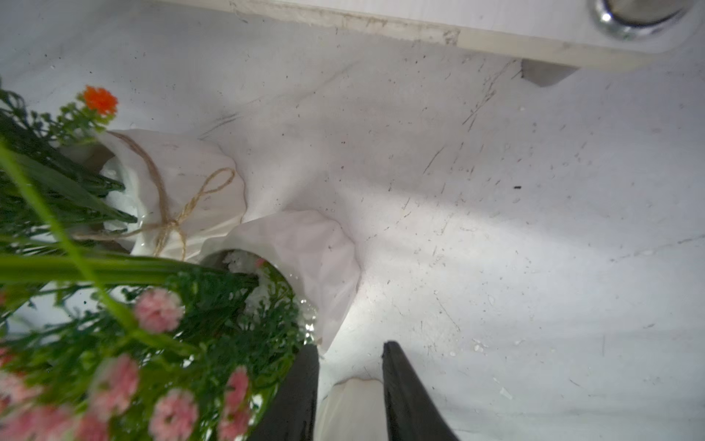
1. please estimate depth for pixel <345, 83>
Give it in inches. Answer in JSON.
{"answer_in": 7.0}
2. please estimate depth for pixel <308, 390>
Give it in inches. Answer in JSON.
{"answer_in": 3.0}
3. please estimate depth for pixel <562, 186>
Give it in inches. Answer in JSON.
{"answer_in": 6.1}
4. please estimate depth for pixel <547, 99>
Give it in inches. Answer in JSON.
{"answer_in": 5.9}
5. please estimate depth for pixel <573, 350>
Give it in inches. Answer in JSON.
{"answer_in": 6.5}
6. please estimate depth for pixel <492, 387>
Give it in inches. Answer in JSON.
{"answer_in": 7.1}
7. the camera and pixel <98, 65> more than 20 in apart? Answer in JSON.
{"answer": false}
